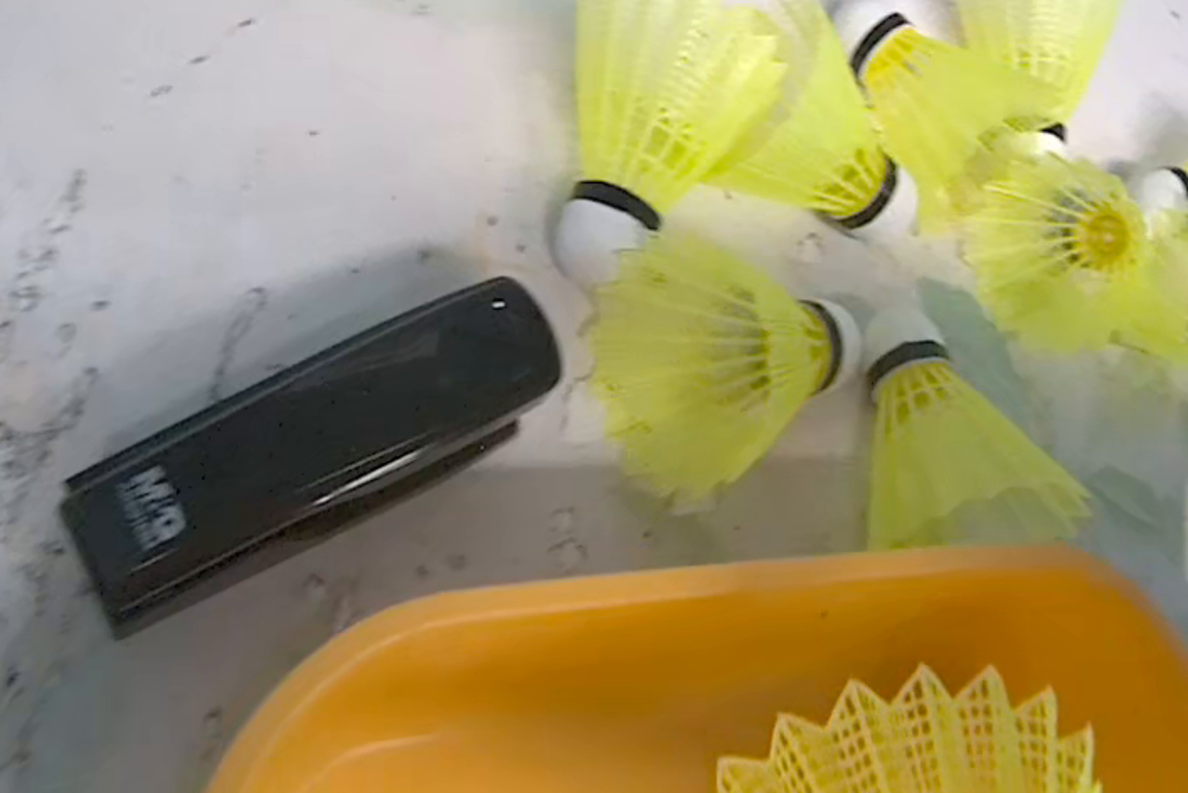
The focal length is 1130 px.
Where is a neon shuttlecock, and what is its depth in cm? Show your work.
Location: (677, 78)
Opposite edges: (577, 120), (744, 140)
Apparent size = √((744 − 577)² + (140 − 120)²) = 168 px
Physical size ≈ 4.7 cm
Depth = focal length × physical size ÷ apparent size = 1130 × 4.7 ÷ 168 = 31.6 cm
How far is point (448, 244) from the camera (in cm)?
30.4
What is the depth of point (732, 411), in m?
0.284
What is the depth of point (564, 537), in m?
0.290
